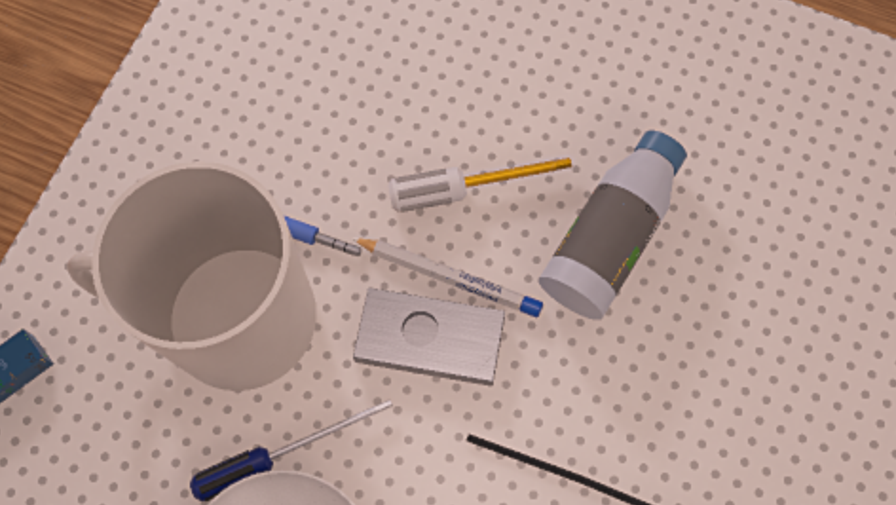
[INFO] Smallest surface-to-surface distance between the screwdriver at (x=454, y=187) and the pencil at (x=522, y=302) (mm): 20 mm
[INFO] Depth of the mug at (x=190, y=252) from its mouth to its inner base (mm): 122 mm
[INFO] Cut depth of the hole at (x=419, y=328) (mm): 10 mm
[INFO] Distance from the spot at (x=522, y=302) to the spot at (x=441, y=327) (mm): 51 mm
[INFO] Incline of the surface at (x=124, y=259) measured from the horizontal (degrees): 88 deg
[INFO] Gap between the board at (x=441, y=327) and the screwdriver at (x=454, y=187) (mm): 51 mm
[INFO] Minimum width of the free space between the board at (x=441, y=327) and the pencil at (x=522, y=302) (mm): 5 mm
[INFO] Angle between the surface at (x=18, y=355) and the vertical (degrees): 90 deg
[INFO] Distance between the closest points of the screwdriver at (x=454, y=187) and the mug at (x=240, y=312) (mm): 66 mm
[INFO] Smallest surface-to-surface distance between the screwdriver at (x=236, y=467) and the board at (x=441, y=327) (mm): 19 mm
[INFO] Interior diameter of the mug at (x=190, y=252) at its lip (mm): 92 mm
